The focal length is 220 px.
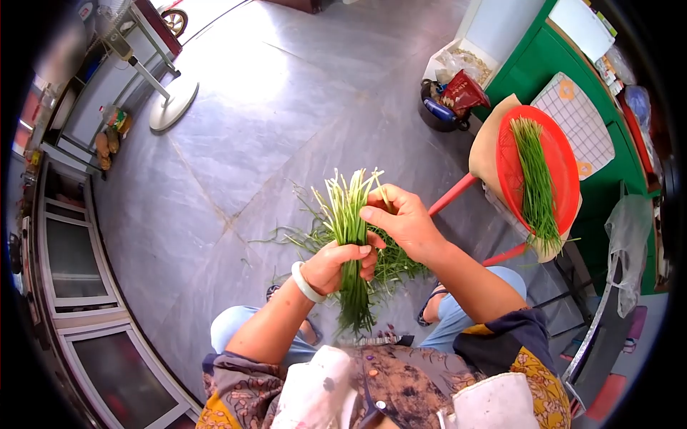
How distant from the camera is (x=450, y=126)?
29.36 inches

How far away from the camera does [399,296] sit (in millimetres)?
717

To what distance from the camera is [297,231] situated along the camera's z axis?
768mm

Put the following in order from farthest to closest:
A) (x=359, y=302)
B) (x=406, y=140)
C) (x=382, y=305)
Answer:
(x=406, y=140) → (x=382, y=305) → (x=359, y=302)

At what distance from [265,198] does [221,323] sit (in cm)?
54.5

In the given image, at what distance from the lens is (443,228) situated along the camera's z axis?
0.80 m

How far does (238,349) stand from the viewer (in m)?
0.25

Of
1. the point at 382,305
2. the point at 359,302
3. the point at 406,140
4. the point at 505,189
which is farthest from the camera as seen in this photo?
the point at 406,140

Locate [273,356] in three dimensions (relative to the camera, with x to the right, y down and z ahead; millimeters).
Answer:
(-99, 213, 256)

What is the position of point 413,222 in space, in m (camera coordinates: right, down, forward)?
(0.092, 0.017, 0.270)

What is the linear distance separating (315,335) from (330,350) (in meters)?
0.51

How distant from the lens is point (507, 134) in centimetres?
41.9

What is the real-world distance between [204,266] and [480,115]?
51.71 inches

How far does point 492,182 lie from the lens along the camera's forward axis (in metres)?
0.44

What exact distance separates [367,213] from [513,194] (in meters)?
0.40

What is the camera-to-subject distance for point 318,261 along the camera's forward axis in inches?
11.88

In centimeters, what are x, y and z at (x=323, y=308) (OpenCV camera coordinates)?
(-6.4, 35.0, 72.2)

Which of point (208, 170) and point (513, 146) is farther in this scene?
point (208, 170)

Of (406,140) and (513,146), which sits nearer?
(513,146)

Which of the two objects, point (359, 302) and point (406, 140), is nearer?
point (359, 302)

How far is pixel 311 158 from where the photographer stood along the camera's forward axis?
2.681 feet

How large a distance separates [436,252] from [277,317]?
238 millimetres

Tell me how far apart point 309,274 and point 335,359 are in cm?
13.1
